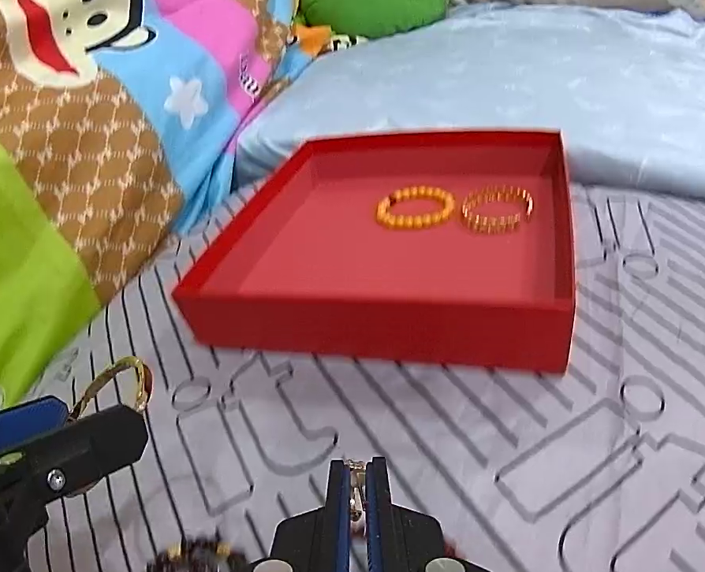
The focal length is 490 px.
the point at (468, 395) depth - 9.7 in.
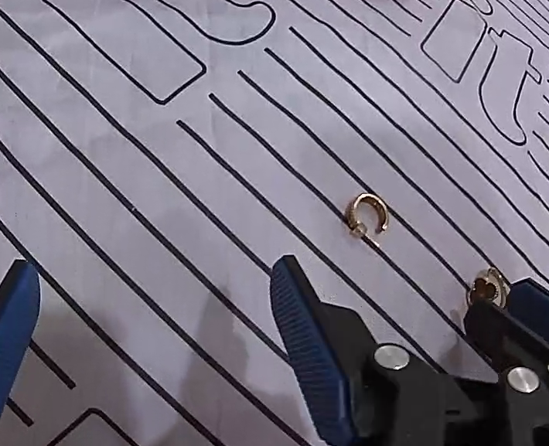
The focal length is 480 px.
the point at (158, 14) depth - 7.3 in.
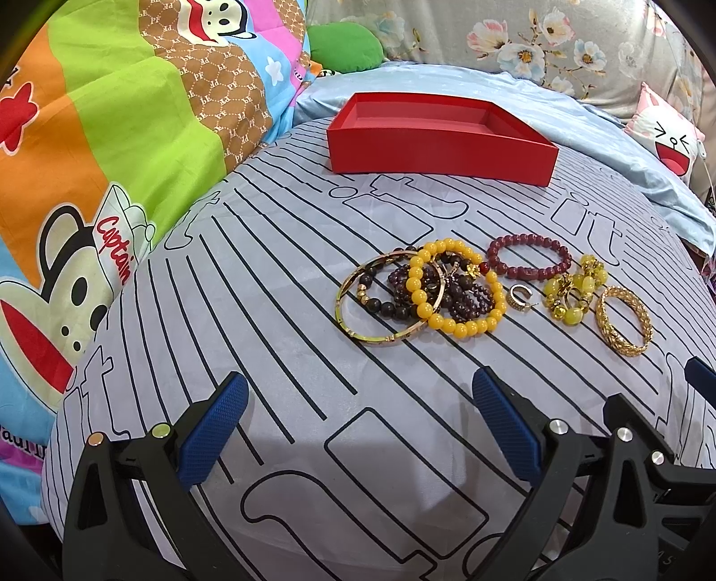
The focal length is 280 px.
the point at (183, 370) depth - 5.2 in.
